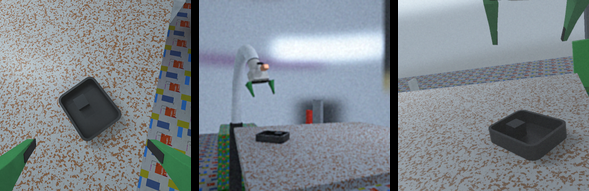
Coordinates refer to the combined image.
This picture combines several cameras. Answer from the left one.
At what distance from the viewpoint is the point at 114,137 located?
1.052ft

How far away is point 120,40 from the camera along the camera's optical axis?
39.2 centimetres

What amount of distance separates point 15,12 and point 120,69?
0.466 metres

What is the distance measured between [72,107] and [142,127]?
196mm

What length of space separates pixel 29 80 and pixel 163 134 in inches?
45.03

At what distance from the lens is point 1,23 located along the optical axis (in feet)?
1.395

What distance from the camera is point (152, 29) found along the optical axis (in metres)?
0.399

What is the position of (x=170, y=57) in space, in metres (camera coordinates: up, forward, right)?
(0.372, 1.266, 0.738)

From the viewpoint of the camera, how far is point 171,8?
41.7 cm

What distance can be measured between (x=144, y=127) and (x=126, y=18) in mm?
355

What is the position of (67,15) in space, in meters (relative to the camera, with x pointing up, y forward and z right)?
(0.290, 0.424, -0.105)

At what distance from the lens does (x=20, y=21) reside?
424mm

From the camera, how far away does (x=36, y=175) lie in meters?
0.299

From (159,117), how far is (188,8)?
4.079 ft

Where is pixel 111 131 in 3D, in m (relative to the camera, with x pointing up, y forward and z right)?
(-0.096, 0.325, 0.041)

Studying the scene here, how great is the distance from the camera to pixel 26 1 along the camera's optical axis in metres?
0.448

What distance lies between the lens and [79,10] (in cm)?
42.7
